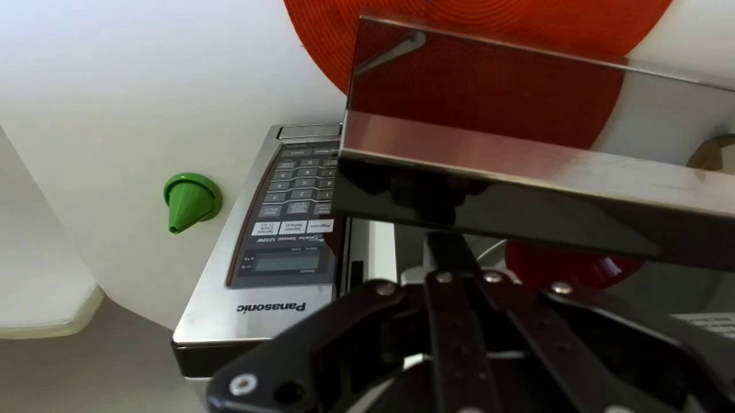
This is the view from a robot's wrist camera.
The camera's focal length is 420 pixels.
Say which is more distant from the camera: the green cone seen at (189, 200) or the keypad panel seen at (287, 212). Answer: The green cone
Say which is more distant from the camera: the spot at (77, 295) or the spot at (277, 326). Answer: The spot at (77, 295)
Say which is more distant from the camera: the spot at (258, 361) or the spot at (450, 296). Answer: The spot at (450, 296)
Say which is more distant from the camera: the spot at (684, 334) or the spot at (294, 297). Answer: The spot at (294, 297)
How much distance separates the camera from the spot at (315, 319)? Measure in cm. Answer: 10.7 centimeters
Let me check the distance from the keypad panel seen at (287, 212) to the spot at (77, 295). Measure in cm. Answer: 49.0 centimeters
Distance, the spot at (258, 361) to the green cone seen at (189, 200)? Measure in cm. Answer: 45.2 centimeters
